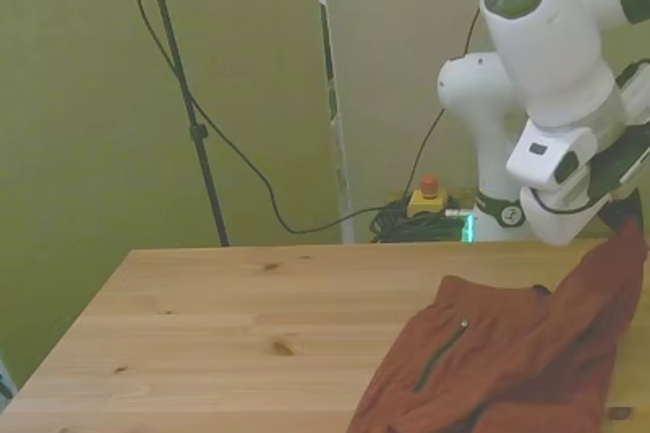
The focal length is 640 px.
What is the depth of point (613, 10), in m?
0.60
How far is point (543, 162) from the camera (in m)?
0.62
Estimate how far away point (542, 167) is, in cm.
62.4
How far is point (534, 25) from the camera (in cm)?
53.7
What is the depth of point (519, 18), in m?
0.54
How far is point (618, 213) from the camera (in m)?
0.72
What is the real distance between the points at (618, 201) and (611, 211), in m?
0.01
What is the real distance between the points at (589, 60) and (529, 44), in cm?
5.9
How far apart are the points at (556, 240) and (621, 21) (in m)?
0.22
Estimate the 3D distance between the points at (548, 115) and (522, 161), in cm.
5.5
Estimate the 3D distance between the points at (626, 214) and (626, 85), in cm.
14.6
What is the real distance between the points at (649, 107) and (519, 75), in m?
0.18
